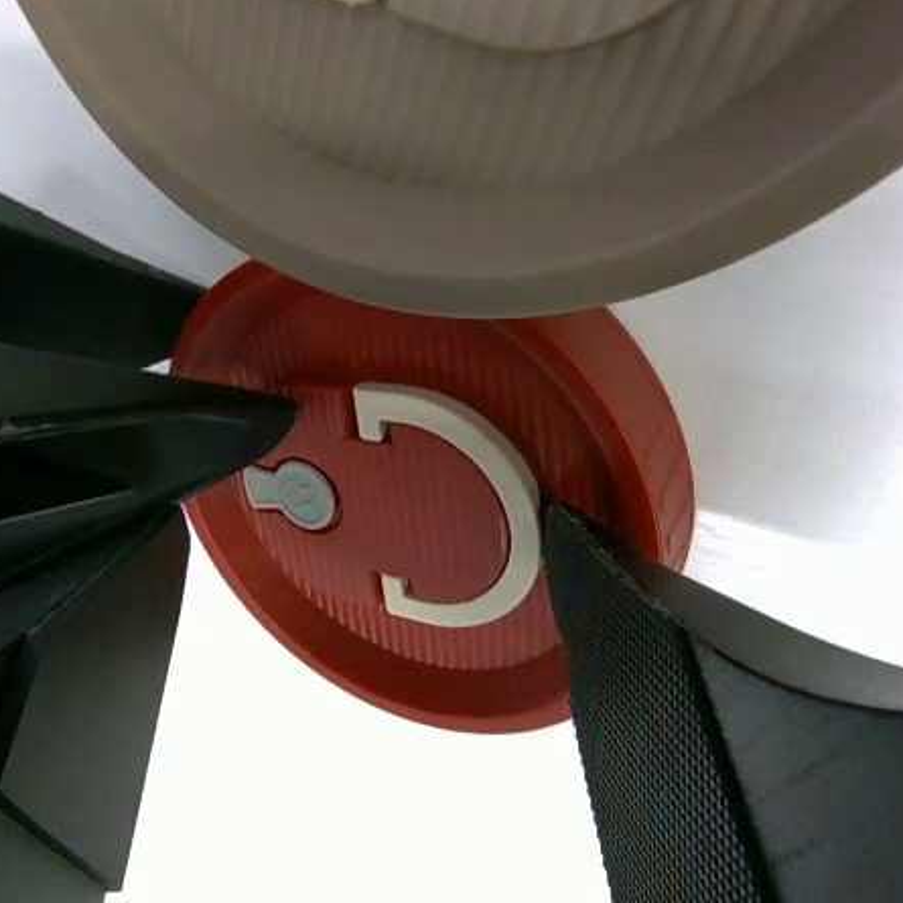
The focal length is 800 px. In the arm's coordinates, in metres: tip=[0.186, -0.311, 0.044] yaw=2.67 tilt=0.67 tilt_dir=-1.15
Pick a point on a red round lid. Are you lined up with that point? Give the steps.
Red round lid: pixel (380, 542)
Spot straight below the gripper: (395, 485)
Error right in the image: about -0.003 m
Error up in the image: about -0.015 m
Image right, in the arm's axes = (cos(yaw), sin(yaw)) = (cos(2.67), sin(2.67)) = (-0.891, 0.454)
Image up, in the arm's axes = (-sin(yaw), cos(yaw)) = (-0.454, -0.891)
Move = error right * image right + error up * image up = -0.003 * (-0.891, 0.454) + (-0.015) * (-0.454, -0.891) = (0.009, 0.012) m
Goal = tip + move = (0.186, -0.311) + (0.009, 0.012) = (0.195, -0.299) m
Distance to move = sqrt(0.009^2 + 0.012^2) = 0.015 m
Lined up (within 0.02 m)? 0.015 < 0.02, so yes
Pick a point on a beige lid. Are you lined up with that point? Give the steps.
Beige lid: pixel (561, 120)
Spot straight below the gripper: (395, 485)
Error right in the image: about 0.042 m
Error up in the image: about 0.075 m
Image right, in the arm's axes = (cos(yaw), sin(yaw)) = (cos(2.67), sin(2.67)) = (-0.891, 0.454)
Image up, in the arm's axes = (-sin(yaw), cos(yaw)) = (-0.454, -0.891)
Move = error right * image right + error up * image up = 0.042 * (-0.891, 0.454) + 0.075 * (-0.454, -0.891) = (-0.071, -0.048) m
Goal = tip + move = (0.186, -0.311) + (-0.071, -0.048) = (0.115, -0.359) m
Distance to move = sqrt((-0.071)^2 + (-0.048)^2) = 0.086 m
Lined up (within 0.02 m)? 0.086 >= 0.02, so no
